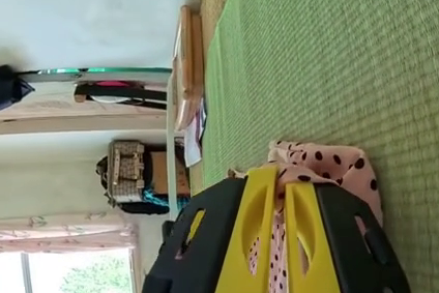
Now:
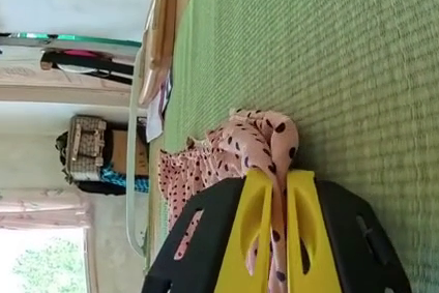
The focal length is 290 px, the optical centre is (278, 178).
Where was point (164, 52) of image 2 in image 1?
[195, 80]
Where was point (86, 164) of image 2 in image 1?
[127, 187]
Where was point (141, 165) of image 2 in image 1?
[182, 184]
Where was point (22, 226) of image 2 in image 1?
[68, 249]
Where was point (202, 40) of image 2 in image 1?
[233, 74]
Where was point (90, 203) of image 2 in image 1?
[134, 224]
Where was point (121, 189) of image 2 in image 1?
[164, 209]
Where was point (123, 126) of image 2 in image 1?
[162, 148]
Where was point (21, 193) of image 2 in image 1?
[65, 217]
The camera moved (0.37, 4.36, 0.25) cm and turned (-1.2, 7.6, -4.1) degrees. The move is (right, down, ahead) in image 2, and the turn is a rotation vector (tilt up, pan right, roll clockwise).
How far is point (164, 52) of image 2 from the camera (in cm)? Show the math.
Match in image 1: (195, 80)
Lens distortion: too large to triangulate
Depth: about 76.7 cm
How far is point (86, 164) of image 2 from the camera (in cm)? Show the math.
Match in image 1: (127, 187)
Lens distortion: too large to triangulate
Depth: about 200.9 cm
